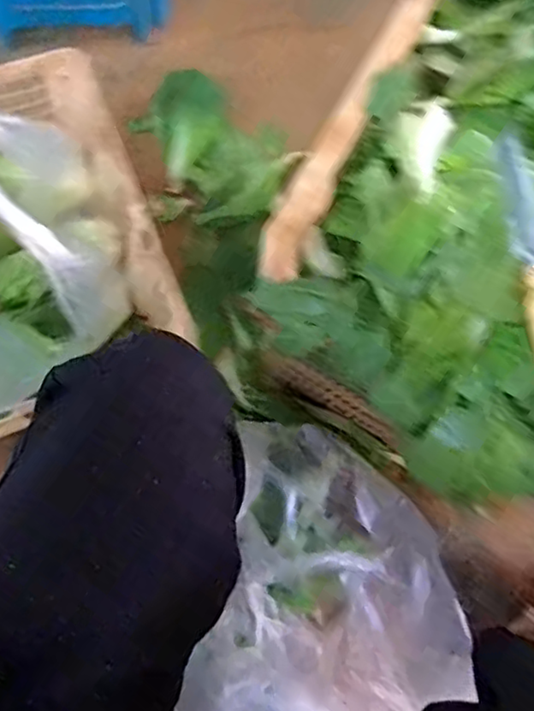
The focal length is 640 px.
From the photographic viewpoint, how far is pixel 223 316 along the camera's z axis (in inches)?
32.63

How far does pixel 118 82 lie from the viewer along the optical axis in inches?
34.78

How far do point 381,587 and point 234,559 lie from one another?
0.313 metres

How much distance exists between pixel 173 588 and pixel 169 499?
0.059 m

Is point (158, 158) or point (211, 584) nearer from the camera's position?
point (211, 584)

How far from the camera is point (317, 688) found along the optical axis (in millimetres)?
713

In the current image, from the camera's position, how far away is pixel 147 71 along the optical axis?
90.1cm

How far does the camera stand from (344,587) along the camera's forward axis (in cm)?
72.1

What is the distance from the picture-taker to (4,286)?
626mm

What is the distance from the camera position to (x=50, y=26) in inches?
33.84

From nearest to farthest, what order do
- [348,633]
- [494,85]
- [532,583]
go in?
[494,85], [348,633], [532,583]

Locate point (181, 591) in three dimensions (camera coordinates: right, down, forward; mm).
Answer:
(-59, 158, 448)

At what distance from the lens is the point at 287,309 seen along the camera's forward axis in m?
0.458

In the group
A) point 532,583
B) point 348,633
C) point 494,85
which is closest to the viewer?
point 494,85

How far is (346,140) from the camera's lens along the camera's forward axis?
1.667 ft

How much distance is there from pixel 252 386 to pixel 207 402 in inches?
14.55

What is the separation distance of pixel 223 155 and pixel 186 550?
60.1 centimetres

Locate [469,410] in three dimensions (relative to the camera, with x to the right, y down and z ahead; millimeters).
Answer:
(138, 35, 462)

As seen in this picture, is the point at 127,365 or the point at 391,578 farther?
the point at 391,578

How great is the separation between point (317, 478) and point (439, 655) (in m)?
0.217

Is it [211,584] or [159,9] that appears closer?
[211,584]

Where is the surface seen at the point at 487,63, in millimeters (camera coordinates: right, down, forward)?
(222, -295, 636)

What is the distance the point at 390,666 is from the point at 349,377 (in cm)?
38.3
